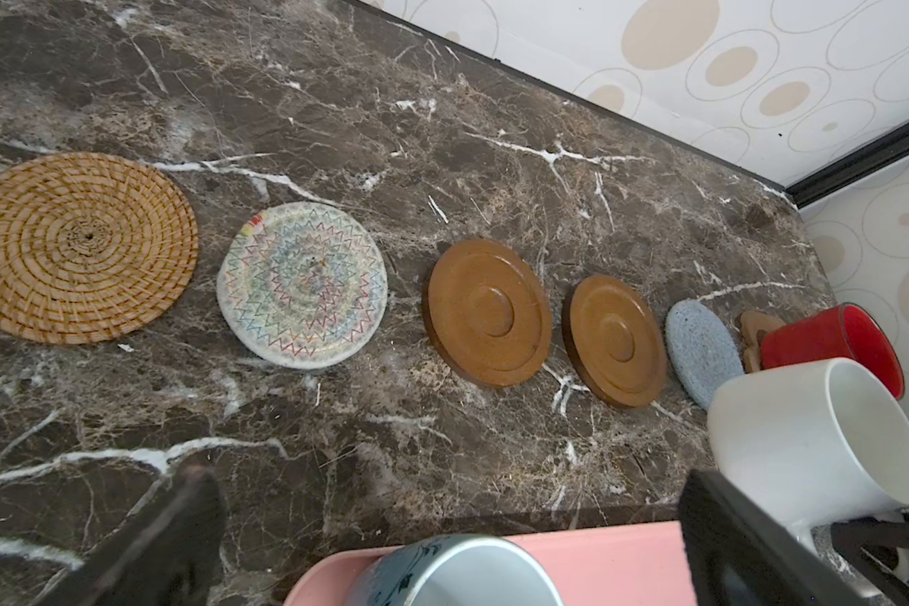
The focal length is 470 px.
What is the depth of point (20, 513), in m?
0.203
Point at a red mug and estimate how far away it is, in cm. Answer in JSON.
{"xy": [839, 332], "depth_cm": 43.2}
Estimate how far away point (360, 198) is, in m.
0.354
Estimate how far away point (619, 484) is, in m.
0.356
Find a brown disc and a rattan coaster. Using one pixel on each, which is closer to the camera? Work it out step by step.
Brown disc: pixel (483, 303), depth ≈ 35.8 cm
Rattan coaster: pixel (73, 239), depth ≈ 25.0 cm
Compare the depths: 25.0 < 35.8
Answer: rattan coaster
